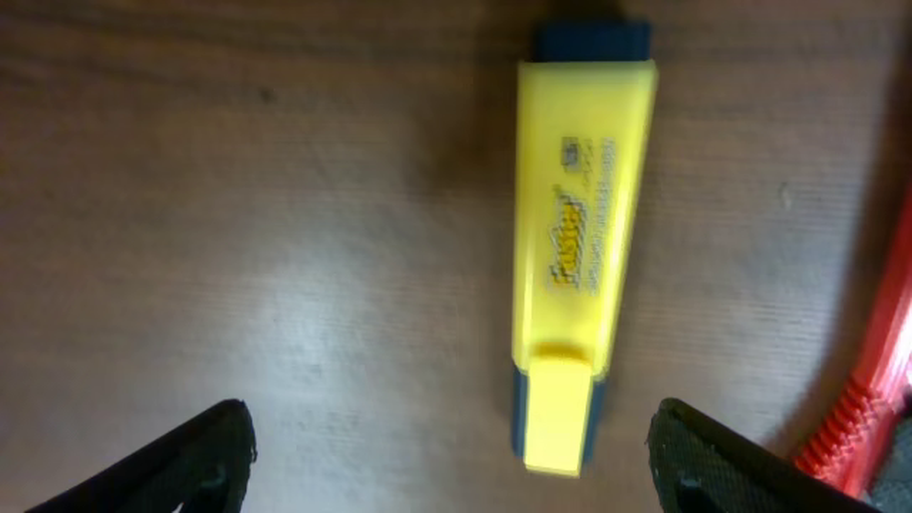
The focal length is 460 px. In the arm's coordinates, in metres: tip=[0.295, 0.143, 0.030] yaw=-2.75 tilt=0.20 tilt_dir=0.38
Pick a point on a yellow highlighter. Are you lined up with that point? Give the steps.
Yellow highlighter: pixel (587, 79)
Going straight down, the gripper lands at: (482, 316)
Offset right in the picture ≈ 0.020 m
Offset up in the picture ≈ 0.064 m
Picture right, in the arm's axes = (cos(yaw), sin(yaw)) = (cos(-2.75), sin(-2.75)) = (-0.924, -0.382)
Picture up, in the arm's axes = (-sin(yaw), cos(yaw)) = (0.382, -0.924)
Move = offset right * picture right + offset up * picture up = 0.020 * (-0.924, -0.382) + 0.064 * (0.382, -0.924) = (0.006, -0.067) m
Target = tip + move = (0.295, 0.143) + (0.006, -0.067) = (0.301, 0.076) m
Length of the move = sqrt(0.006^2 + (-0.067)^2) = 0.067 m
Lined up (within 0.02 m)? 0.067 >= 0.02, so no
